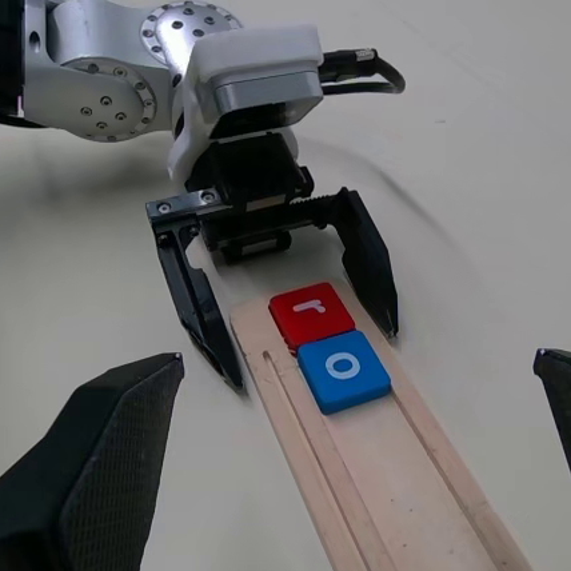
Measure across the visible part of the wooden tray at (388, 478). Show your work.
Real size ≈ 6.2 cm
Edges: (315, 525), (448, 441)
Size in pixels = √((448 - 315)² + (525 - 441)²) = 157 px
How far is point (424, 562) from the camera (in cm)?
18.5
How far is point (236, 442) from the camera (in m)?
0.214
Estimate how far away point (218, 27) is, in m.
0.255
